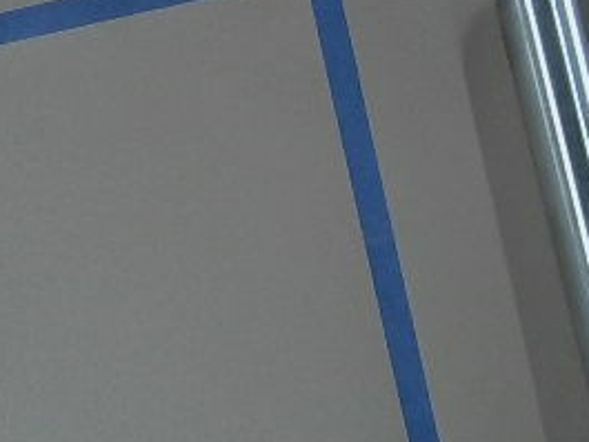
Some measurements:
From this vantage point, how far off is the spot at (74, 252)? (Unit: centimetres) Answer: 33.9 centimetres
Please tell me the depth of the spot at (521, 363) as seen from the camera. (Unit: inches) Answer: 13.3 inches
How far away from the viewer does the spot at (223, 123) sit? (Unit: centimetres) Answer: 33.5 centimetres
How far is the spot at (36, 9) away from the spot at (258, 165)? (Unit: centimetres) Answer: 8.7 centimetres
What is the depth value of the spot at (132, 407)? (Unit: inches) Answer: 13.5 inches
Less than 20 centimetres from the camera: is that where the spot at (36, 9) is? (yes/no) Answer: no
